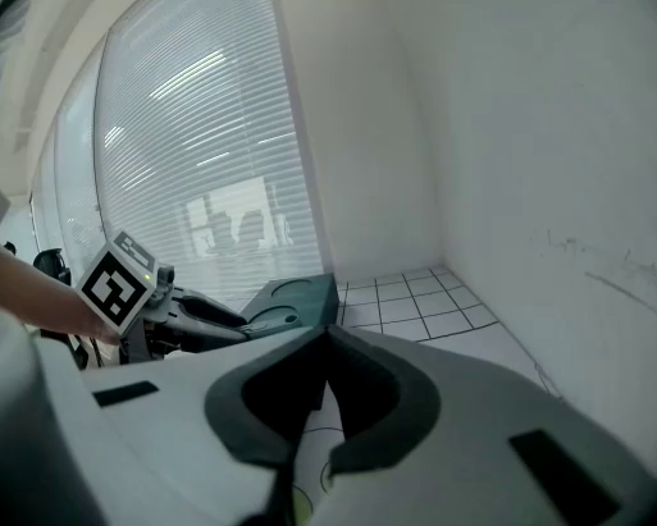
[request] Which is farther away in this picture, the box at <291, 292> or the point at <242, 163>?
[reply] The point at <242, 163>
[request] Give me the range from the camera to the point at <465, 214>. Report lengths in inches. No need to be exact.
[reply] 11 inches
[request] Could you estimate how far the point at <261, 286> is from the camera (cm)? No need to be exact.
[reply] 55 centimeters
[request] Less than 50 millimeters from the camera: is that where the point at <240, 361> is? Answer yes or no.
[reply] No
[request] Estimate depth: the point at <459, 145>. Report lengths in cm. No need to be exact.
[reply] 24 centimeters
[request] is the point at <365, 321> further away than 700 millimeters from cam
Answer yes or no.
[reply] No
